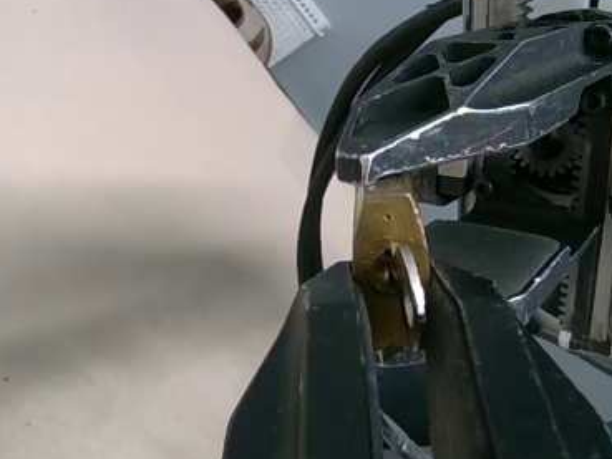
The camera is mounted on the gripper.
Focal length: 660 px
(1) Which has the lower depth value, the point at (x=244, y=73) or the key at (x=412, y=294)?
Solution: key at (x=412, y=294)
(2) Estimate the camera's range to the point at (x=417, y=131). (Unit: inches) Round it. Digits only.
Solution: 4
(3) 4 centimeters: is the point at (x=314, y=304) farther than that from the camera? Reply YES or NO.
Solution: YES.
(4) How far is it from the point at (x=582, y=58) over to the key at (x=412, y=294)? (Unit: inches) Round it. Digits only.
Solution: 3
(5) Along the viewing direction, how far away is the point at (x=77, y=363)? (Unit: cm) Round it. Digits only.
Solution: 27
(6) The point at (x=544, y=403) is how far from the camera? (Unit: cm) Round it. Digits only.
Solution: 7
